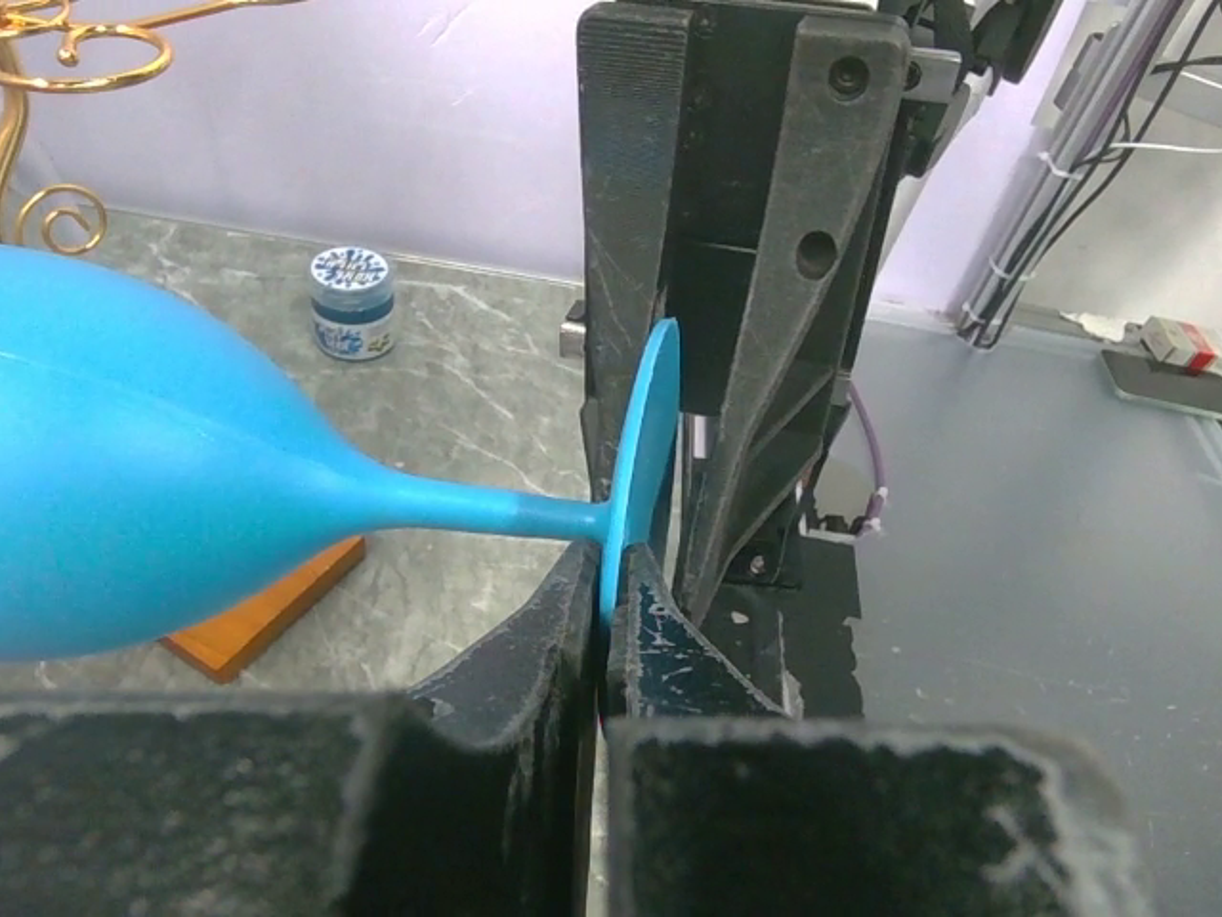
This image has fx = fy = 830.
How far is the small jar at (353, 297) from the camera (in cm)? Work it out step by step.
True span ≈ 8.9 cm
Edges: (353, 247), (353, 360)
Span in the image = 360 - 247 = 113 px
Distance = focal length · true span / span in the image = 830 · 8.9 / 113 = 65.4 cm
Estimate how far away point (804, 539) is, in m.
0.621
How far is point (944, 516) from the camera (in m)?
0.667
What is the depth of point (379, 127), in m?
0.755
